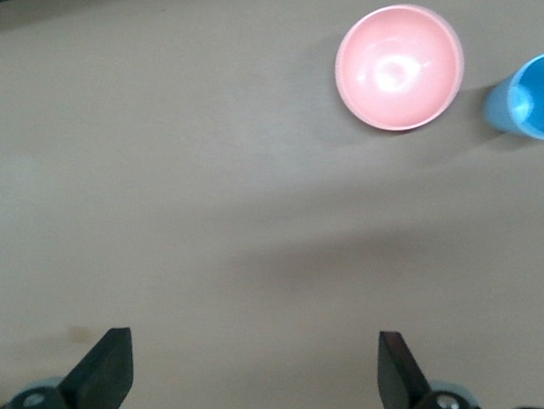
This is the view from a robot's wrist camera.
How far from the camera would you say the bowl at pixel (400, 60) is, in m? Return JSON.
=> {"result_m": 0.498}
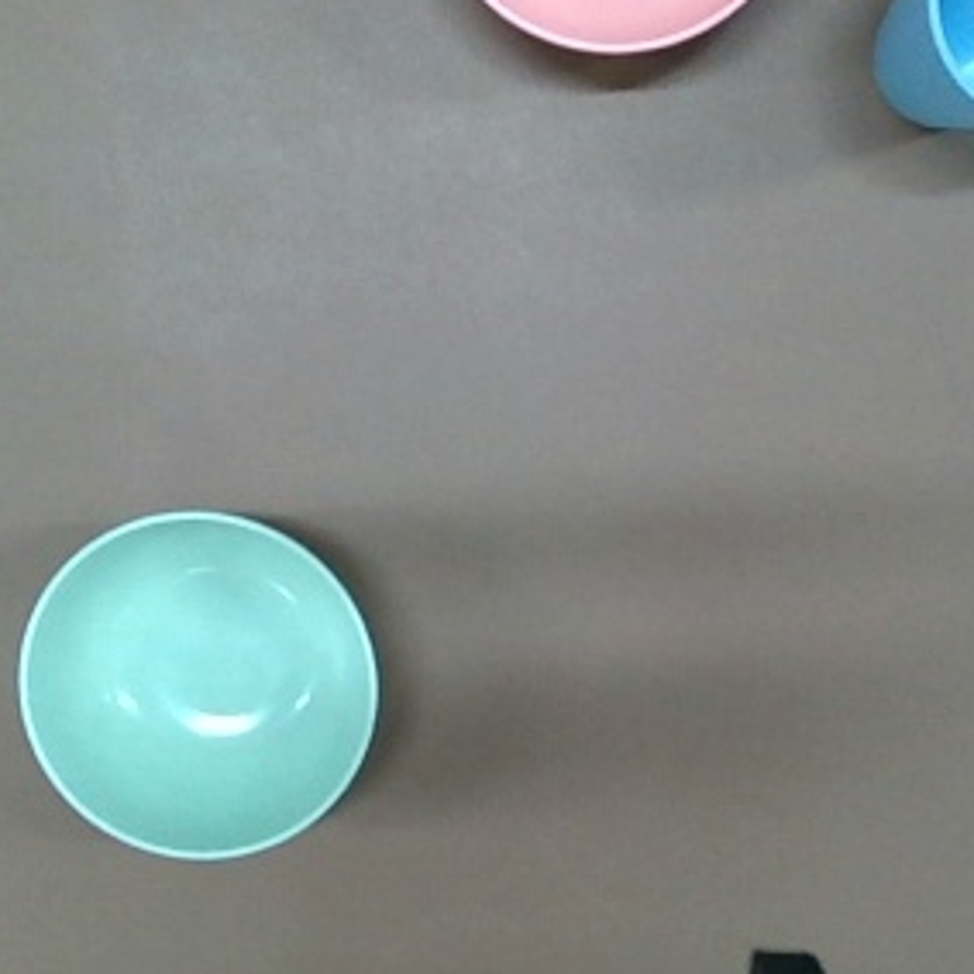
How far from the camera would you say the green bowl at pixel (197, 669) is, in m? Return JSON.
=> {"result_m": 0.549}
